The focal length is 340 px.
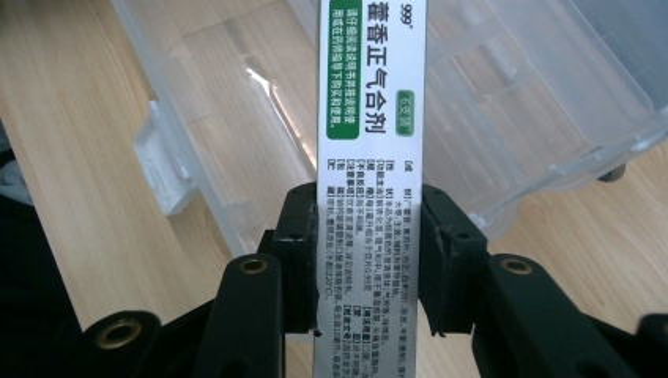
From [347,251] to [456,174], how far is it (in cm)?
27.7

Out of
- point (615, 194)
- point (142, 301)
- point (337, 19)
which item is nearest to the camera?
point (337, 19)

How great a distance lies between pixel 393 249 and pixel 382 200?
0.014 meters

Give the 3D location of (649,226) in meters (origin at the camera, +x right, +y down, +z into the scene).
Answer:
(0.323, 0.037, 0.345)

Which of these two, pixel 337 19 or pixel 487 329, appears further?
pixel 337 19

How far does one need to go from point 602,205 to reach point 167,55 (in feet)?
1.537

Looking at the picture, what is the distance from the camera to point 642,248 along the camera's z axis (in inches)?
13.34

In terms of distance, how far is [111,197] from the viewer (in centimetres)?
30.6

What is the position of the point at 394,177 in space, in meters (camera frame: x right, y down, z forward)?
(0.017, -0.003, 0.093)

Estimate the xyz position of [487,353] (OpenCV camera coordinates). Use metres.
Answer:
(0.031, 0.033, 0.069)

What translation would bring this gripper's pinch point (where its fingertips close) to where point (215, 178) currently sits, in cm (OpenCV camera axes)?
(-11.9, -1.9, 20.6)

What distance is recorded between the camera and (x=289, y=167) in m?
0.327

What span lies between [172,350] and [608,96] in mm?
483

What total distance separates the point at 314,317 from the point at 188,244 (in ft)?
0.831

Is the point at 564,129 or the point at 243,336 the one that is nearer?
the point at 243,336

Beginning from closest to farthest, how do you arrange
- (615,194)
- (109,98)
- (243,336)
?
(243,336) → (109,98) → (615,194)

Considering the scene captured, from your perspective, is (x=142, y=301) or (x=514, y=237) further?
(x=514, y=237)

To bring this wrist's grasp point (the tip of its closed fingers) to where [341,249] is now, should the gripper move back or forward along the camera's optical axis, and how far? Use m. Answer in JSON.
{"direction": "back", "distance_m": 0.019}

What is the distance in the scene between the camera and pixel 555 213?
1.115ft

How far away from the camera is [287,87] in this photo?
347mm

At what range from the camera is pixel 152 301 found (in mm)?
288

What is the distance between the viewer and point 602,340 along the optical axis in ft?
0.167

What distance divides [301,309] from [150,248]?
26.8 cm

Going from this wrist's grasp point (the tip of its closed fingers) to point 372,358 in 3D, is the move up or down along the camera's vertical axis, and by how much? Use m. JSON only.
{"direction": "down", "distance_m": 0.038}

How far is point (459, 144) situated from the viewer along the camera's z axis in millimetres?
349

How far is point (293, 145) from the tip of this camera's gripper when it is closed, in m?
0.230

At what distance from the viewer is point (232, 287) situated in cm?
6.4
